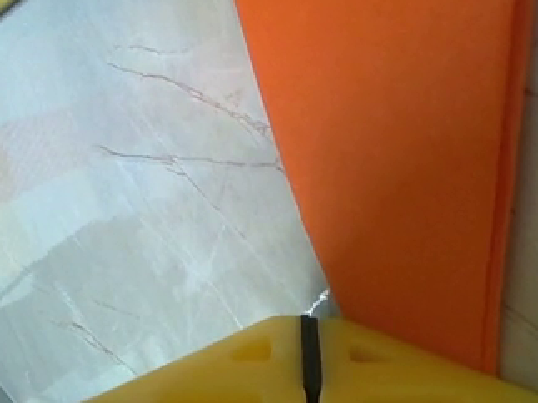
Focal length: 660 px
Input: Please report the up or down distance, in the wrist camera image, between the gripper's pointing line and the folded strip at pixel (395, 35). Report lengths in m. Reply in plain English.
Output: A correction of 0.050 meters up.
